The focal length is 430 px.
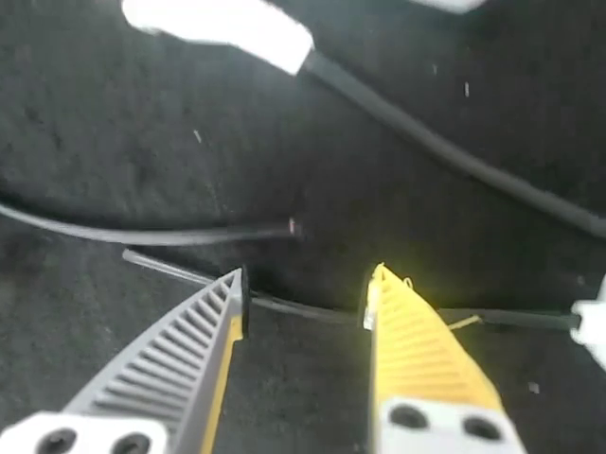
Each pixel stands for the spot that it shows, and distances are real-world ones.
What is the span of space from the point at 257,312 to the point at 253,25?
0.076m

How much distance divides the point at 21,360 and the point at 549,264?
0.159 m

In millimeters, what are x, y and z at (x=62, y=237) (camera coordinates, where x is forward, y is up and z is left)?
(119, -5, 63)

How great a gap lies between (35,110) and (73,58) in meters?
0.017

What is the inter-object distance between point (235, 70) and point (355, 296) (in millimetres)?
69

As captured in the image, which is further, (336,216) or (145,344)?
(336,216)

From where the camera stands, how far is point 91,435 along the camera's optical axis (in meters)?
0.068

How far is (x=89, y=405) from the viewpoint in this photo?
7.7 cm

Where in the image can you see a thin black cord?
[303, 308]

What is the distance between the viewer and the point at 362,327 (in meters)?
0.126

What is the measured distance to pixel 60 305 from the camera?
12.6cm

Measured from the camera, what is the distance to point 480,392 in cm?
8.2

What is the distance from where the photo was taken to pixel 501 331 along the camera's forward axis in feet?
0.417

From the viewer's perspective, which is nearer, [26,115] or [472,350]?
[26,115]

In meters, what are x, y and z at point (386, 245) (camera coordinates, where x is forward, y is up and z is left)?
(0.118, -0.007, -0.026)

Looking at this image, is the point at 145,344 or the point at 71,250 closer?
the point at 145,344

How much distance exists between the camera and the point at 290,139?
0.109m

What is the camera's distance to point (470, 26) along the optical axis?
101mm
